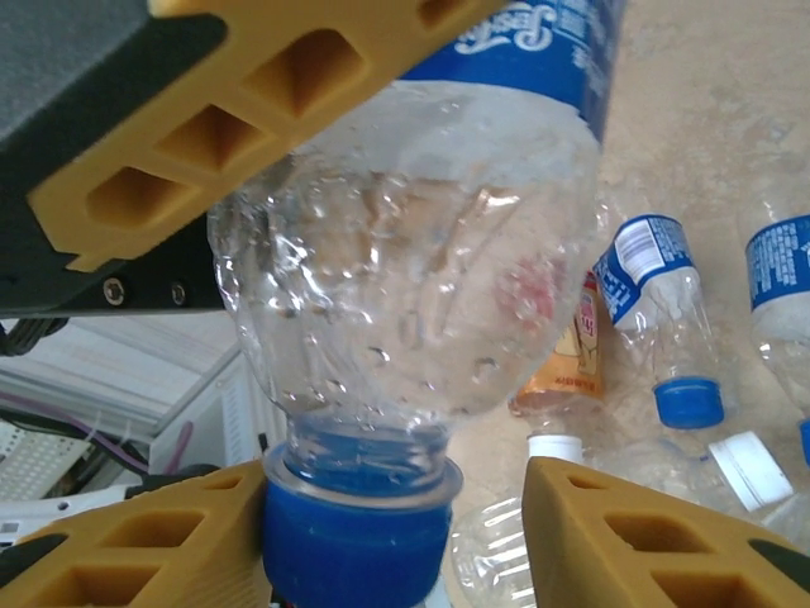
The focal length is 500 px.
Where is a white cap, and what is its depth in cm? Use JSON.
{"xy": [554, 446], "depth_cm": 28.1}
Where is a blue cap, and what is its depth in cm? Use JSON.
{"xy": [690, 402], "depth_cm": 25.0}
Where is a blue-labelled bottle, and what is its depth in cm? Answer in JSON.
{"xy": [400, 265], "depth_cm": 6.6}
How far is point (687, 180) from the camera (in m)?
0.345
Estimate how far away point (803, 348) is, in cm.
22.4
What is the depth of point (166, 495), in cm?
7.5
